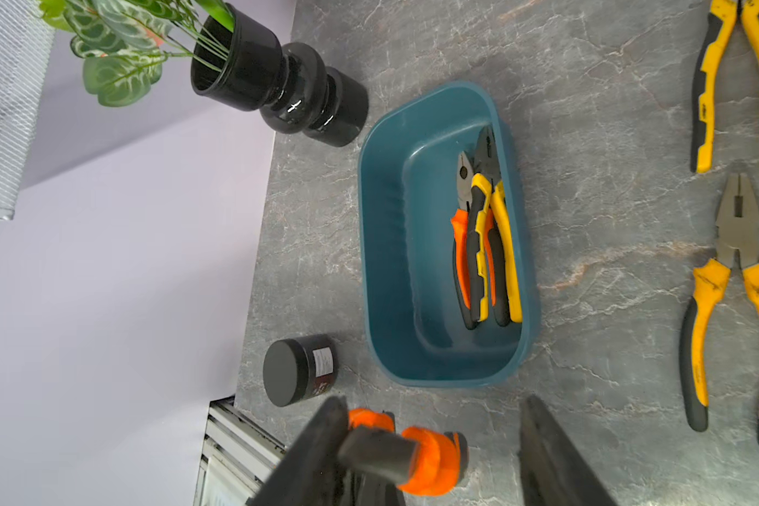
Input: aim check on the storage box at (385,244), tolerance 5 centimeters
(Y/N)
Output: N
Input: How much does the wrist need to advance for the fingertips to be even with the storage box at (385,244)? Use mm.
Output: approximately 268 millimeters
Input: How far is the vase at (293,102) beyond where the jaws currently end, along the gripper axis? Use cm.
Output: approximately 36.1 centimeters
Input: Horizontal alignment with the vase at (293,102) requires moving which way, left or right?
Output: left
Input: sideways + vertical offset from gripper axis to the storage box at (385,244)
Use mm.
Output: 48 millimeters left, 113 millimeters down
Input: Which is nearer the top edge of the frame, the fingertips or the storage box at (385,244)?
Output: the storage box at (385,244)
